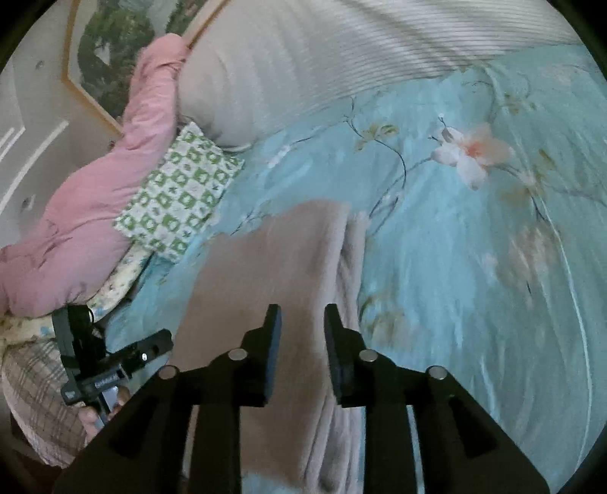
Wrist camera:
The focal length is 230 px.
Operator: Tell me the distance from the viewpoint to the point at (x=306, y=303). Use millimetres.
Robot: 175 millimetres.
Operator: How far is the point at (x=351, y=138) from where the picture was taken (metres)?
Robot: 0.351 metres.
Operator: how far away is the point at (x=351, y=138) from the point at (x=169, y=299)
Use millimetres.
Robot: 498 millimetres.
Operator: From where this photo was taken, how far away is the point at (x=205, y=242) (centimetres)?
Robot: 51.6 centimetres.
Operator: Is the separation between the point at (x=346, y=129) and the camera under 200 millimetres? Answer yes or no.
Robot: No.
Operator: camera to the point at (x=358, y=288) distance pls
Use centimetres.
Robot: 20.3 centimetres.
